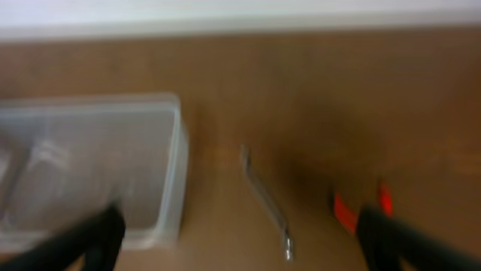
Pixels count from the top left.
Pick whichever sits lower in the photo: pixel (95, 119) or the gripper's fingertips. The gripper's fingertips.
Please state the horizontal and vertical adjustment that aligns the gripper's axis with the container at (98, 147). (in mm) 246 millimetres to the left / 125 millimetres down.
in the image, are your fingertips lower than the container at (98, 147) Yes.
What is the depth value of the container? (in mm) 422 millimetres.
